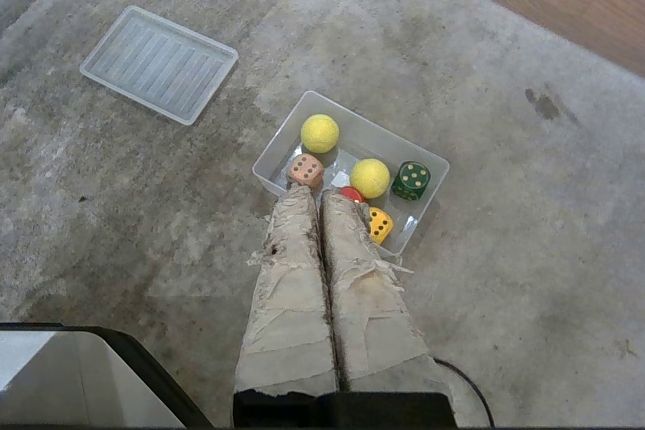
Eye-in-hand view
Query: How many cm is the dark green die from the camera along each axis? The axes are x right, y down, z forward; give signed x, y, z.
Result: (20.7, -7.5, 63.1)
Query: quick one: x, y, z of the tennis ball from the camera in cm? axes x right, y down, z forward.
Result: (6.5, -16.1, 65.1)
